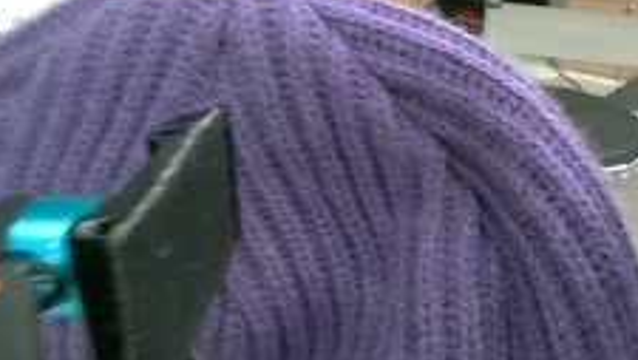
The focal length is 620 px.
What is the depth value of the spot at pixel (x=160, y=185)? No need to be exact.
The spot at pixel (x=160, y=185) sits about 0.07m away.
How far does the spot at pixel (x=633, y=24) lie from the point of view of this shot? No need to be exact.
1.65m or so.
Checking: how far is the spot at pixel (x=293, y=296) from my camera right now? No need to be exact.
Close to 0.12m.
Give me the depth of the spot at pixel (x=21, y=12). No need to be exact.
The camera is 2.45m from the spot at pixel (x=21, y=12).
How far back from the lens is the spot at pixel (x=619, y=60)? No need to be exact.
Roughly 1.73m.
